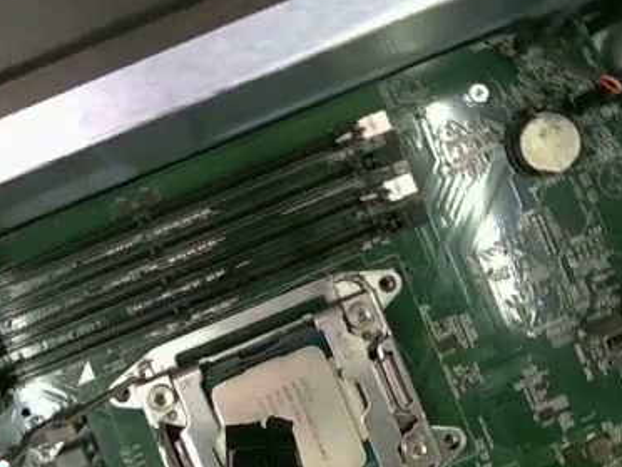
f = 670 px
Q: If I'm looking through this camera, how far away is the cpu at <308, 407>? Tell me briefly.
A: Roughly 8.4 in.
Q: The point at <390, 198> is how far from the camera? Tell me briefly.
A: Maybe 8.3 in.
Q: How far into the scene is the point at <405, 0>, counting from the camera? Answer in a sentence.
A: I'd say 2.8 in.
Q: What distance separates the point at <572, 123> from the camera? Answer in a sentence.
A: The camera is 8.9 in from the point at <572, 123>.
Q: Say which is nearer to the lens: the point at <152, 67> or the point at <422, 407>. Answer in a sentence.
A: That's the point at <152, 67>.
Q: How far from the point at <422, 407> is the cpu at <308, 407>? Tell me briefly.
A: Approximately 1.6 in.
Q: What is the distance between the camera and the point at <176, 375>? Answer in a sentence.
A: It's roughly 8.2 in from the lens.
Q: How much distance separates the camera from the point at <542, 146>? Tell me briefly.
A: Close to 8.8 in.
